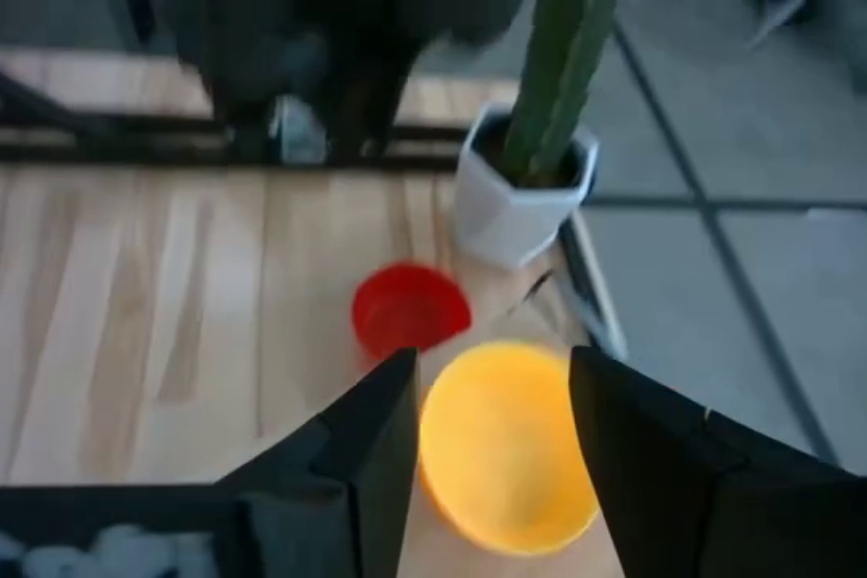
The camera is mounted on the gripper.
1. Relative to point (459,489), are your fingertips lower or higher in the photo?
The fingertips are higher in the photo.
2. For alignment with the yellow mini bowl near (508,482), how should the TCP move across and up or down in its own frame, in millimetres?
Go 20 mm right and 171 mm down.
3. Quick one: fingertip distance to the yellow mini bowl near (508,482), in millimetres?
238 mm in a straight line.
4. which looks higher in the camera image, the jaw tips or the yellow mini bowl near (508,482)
The jaw tips are higher in the camera image.
